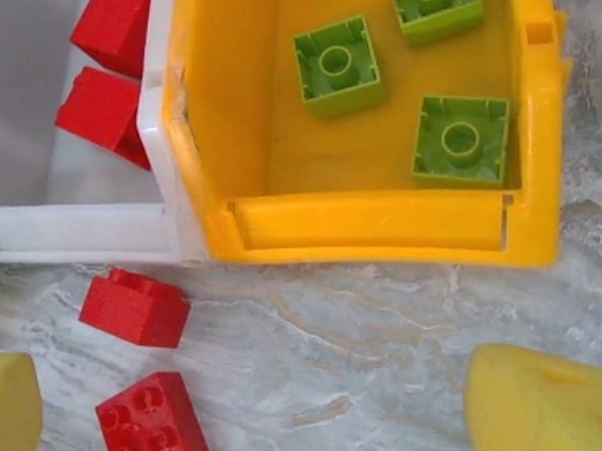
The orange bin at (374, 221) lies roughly 13 centimetres from the fingertips.
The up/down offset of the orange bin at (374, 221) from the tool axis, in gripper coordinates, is 4 centimetres down.
